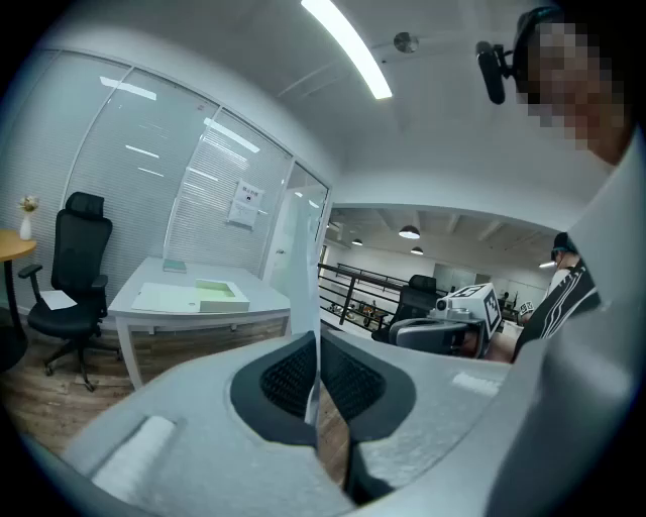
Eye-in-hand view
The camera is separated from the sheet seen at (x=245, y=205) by 1.60 meters.
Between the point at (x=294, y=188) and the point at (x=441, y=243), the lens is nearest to the point at (x=294, y=188).
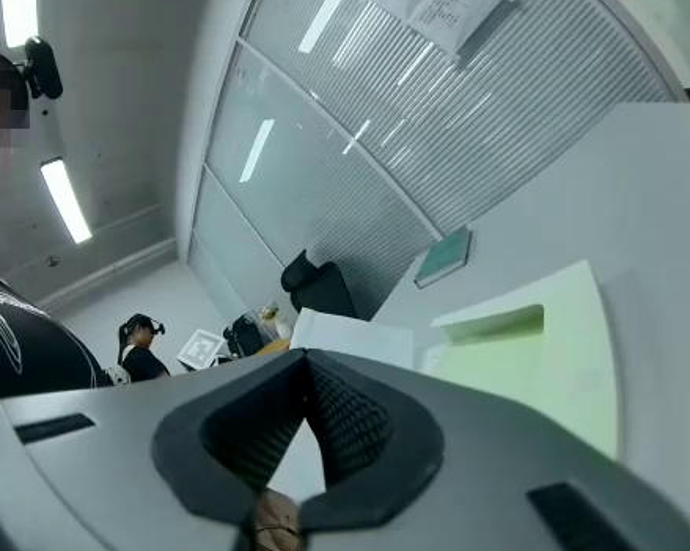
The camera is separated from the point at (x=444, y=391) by 0.08 meters.
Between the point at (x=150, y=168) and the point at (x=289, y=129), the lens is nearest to the point at (x=289, y=129).
